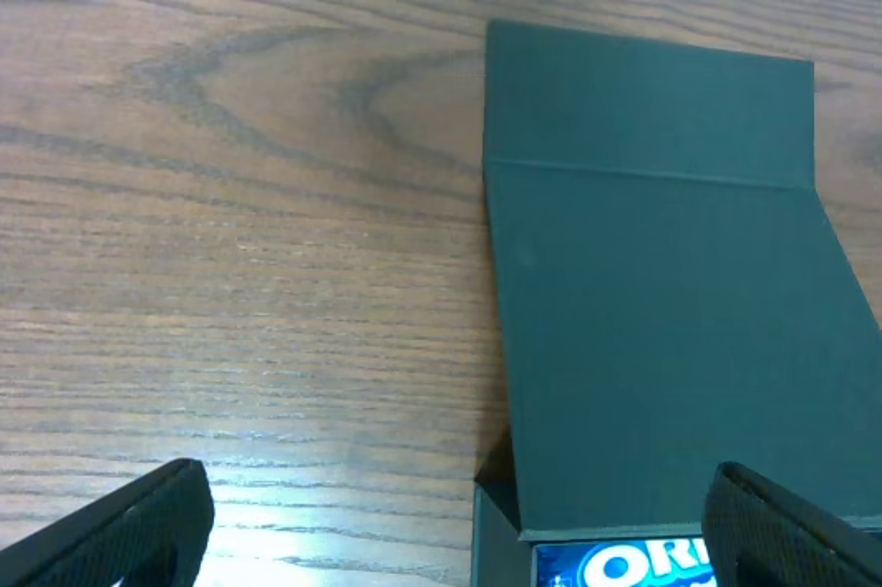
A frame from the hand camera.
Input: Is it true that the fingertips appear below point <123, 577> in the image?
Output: No.
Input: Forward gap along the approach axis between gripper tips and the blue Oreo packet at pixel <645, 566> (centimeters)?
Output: Roughly 9.6 cm ahead of the tips.
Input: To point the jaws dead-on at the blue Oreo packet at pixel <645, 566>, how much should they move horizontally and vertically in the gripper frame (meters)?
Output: It's 0.089 m to the right and 0.145 m down.
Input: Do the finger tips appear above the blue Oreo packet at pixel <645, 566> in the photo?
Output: Yes.
